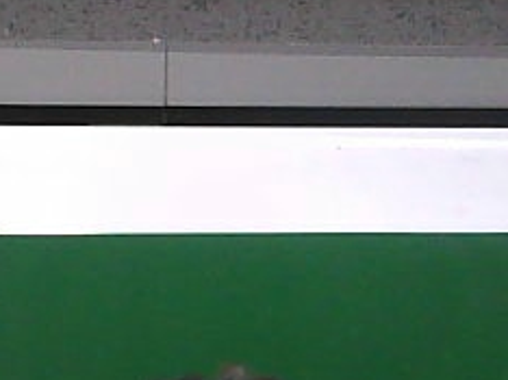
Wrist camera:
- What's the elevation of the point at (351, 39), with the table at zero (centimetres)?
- It's 6.0 cm up.
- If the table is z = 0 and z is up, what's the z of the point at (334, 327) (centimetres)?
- Its height is 6.8 cm.
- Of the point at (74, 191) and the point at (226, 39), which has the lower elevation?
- It's the point at (74, 191).
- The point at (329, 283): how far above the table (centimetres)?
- It's 6.7 cm up.
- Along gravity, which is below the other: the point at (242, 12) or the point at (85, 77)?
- It's the point at (85, 77).
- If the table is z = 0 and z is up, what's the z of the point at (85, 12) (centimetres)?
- It's 7.5 cm up.
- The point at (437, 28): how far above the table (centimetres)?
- Its height is 6.8 cm.
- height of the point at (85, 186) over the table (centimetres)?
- Its height is 0.0 cm.
